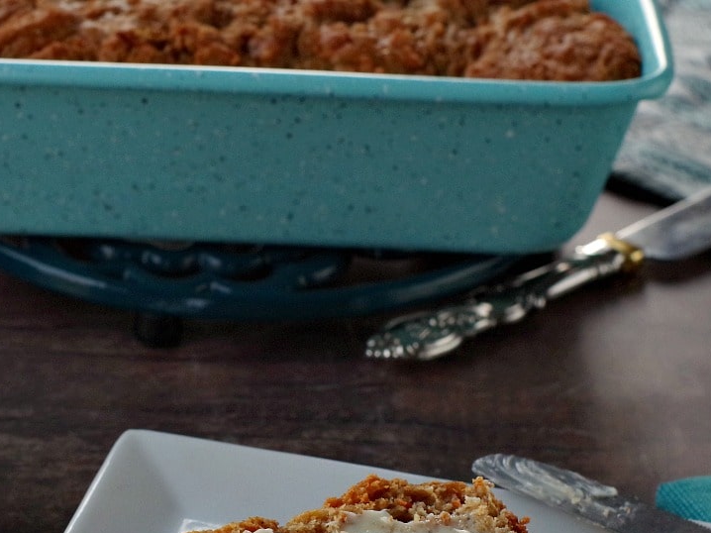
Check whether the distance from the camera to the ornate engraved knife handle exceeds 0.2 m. Yes
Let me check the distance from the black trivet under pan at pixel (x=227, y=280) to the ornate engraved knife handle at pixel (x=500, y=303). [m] 0.080 m
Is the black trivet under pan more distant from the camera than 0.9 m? No
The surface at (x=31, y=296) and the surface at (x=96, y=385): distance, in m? 0.049 m
